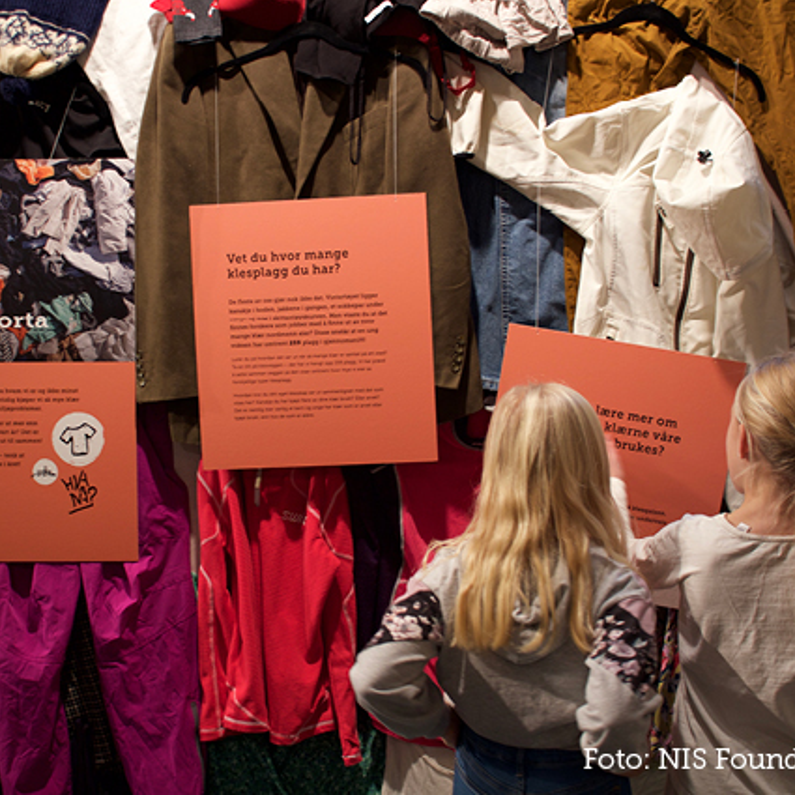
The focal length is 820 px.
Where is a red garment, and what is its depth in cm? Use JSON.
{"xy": [275, 607], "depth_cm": 148.3}
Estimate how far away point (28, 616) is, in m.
1.493
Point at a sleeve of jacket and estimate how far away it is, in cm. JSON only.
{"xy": [339, 607], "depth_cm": 148.2}
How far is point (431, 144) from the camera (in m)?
1.402
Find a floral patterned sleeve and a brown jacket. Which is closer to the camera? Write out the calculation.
Floral patterned sleeve: at (404, 666), depth ≈ 99.6 cm
Brown jacket: at (283, 169), depth ≈ 143.5 cm
Depths: 99.6 < 143.5
Closer: floral patterned sleeve
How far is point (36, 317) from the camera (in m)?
1.474
